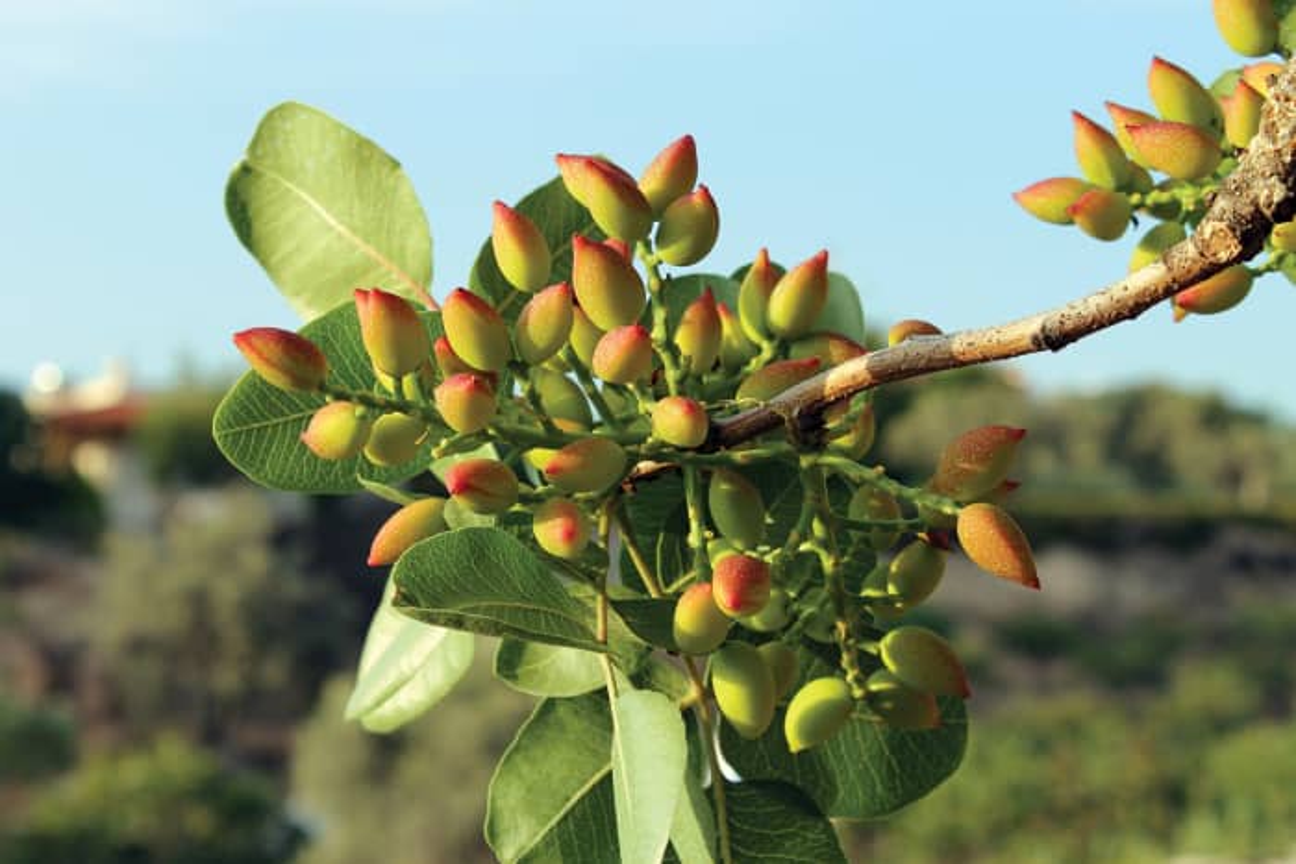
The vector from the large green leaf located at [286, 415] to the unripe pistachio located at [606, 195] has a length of 8.0 cm.
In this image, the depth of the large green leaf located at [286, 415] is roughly 48.7 cm.
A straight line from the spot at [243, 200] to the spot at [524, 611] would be 14.8 cm long.
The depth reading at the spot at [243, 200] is 54.8 cm.
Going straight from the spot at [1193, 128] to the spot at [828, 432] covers 10.3 cm.
